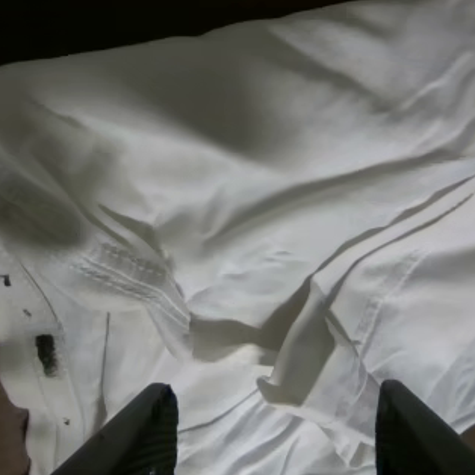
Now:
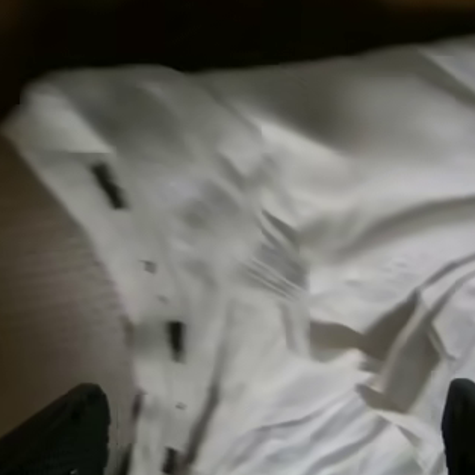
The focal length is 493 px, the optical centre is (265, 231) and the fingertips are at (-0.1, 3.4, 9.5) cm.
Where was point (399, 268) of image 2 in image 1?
[282, 257]
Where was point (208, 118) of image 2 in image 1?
[12, 115]
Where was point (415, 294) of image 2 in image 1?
[308, 281]
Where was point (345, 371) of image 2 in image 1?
[248, 368]
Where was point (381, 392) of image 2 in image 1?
[277, 385]
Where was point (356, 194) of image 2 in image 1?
[213, 183]
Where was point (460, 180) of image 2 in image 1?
[324, 161]
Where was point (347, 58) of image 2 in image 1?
[183, 38]
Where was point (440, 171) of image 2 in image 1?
[301, 152]
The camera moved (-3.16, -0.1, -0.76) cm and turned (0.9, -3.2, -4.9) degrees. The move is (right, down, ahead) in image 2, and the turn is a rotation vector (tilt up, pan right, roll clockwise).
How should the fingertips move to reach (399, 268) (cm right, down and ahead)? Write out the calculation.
In image 1: (282, 257)
Lens distortion: small
Corrected for the turn = (282, 257) rotated by (-0.9, 3.2, 4.9) degrees = (307, 267)
Disparity in x = 307 - 399 = -92 px
Pixels from centre = 307 - 265 = 42 px
Depth = (focal length * move right - pixels from centre * move ahead) / disparity = (493 * (-3.16) - 42 * (-0.76)) / (-92) = (-1557.88 - (-31.92)) / (-92) = -1525.96 / (-92) = 16.6 cm
Right of the camera = (x - centre x) * depth / focal length = (399 - 265) * 16.6 / 493 = 4.5 cm
Down from the camera = (y - centre y) * depth / focal length = (268 - 231) * 16.6 / 493 = 1.2 cm
From the fingertips = (right, down, depth) - fingertips = (4.5, 1.2, 16.6) - (-0.1, 3.4, 9.5) = (4.6, -2.2, 7.1) cm
Is that point where the fingertips would close? no
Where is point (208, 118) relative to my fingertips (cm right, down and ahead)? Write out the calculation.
In image 1: (12, 115)
Lens distortion: small
Corrected for the turn = (12, 115) rotated by (-0.9, 3.2, 4.9) degrees = (57, 107)
Disparity in x = 57 - 208 = -151 px
Pixels from centre = 57 - 265 = -208 px
Depth = (focal length * move right - pixels from centre * move ahead) / disparity = (493 * (-3.16) - (-208) * (-0.76)) / (-151) = (-1557.88 - 158.08) / (-151) = -1715.96 / (-151) = 11.4 cm
Right of the camera = (x - centre x) * depth / focal length = (208 - 265) * 11.4 / 493 = -1.3 cm
Down from the camera = (y - centre y) * depth / focal length = (118 - 231) * 11.4 / 493 = -2.6 cm
From the fingertips = (right, down, depth) - fingertips = (-1.3, -2.6, 11.4) - (-0.1, 3.4, 9.5) = (-1.2, -6.0, 1.9) cm
Is that point where the fingertips would close? no
